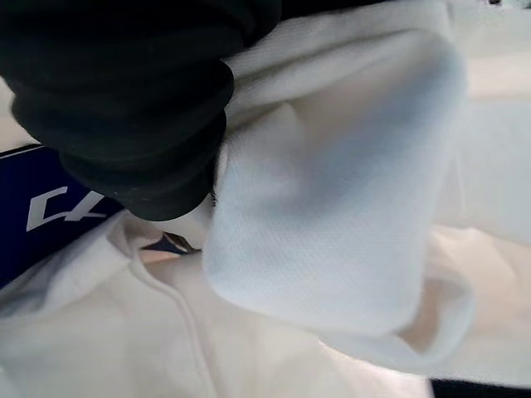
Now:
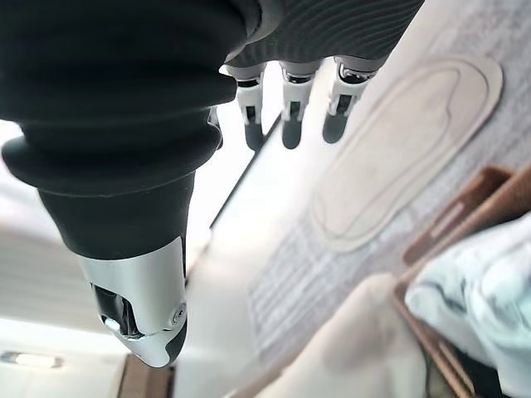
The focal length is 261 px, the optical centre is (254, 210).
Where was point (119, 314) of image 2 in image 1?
on the gripper
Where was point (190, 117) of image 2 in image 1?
on the gripper
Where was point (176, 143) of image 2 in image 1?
on the gripper
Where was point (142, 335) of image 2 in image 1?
on the gripper
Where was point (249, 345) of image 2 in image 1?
out of view
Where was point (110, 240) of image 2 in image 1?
on the gripper
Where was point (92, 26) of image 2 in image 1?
on the gripper
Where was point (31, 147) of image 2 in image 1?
on the gripper
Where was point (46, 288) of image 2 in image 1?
out of view
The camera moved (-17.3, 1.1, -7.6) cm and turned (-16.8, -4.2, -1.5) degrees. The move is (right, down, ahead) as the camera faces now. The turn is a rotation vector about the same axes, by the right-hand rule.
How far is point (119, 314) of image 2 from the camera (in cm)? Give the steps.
Same point in image 1: it moves with the camera, so can't triangulate
Estimated depth: about 6.8 cm
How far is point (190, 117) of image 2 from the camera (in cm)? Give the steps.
Same point in image 1: it moves with the camera, so can't triangulate
Estimated depth: about 5.2 cm
